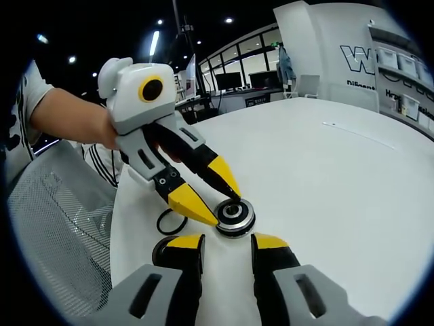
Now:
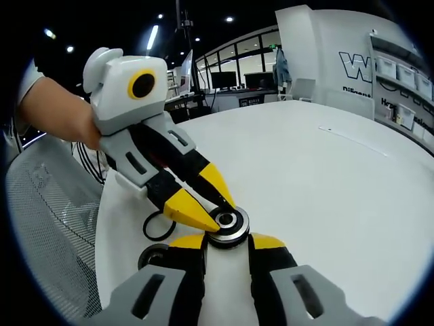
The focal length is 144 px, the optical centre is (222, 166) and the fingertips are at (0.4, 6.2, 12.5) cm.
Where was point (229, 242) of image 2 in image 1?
[235, 230]
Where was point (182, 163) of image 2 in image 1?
[193, 156]
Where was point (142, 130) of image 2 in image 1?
[154, 128]
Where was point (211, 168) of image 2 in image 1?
[219, 160]
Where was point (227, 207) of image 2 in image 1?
[234, 196]
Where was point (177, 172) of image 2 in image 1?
[188, 165]
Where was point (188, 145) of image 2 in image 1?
[198, 140]
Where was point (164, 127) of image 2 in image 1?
[175, 125]
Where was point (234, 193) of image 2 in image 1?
[241, 184]
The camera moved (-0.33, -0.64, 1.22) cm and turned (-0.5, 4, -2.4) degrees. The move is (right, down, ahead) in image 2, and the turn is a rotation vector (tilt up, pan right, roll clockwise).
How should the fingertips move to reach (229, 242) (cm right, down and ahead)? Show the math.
In image 1: (235, 230)
Lens distortion: too large to triangulate
Estimated depth ≈ 11.1 cm
Right of the camera ≈ 0.6 cm
Down from the camera ≈ 6.4 cm
Offset = (right, down, depth) − fingertips = (0.6, 6.4, 11.1) − (0.4, 6.2, 12.5) = (0.2, 0.2, -1.4) cm
Would the fingertips close on that exact spot? yes
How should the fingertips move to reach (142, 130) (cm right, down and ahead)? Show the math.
In image 1: (154, 128)
Lens distortion: too large to triangulate
Estimated depth ≈ 13.1 cm
Right of the camera ≈ -8.5 cm
Down from the camera ≈ -3.9 cm
Offset = (right, down, depth) − fingertips = (-8.5, -3.9, 13.1) − (0.4, 6.2, 12.5) = (-8.9, -10.1, 0.6) cm
Would the fingertips close on that exact spot? no
